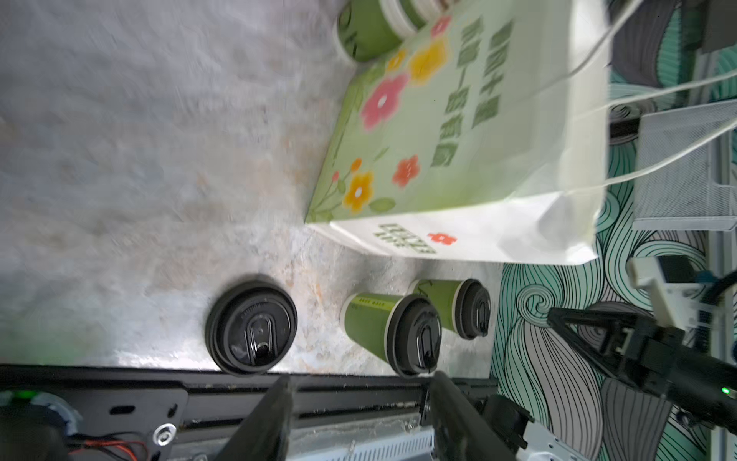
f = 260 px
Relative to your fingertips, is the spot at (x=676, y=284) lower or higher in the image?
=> higher
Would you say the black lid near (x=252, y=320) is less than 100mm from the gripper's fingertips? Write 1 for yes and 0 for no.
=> 0
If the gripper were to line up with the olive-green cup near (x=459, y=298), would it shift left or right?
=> right
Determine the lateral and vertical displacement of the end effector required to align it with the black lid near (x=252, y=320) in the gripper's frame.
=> left: 109mm, down: 97mm
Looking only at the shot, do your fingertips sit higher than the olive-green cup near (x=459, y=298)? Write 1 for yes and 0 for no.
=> 0
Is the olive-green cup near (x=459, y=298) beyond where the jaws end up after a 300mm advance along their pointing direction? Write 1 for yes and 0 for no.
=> 0
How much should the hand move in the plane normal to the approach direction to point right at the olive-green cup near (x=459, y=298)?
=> right: 143mm, down: 165mm
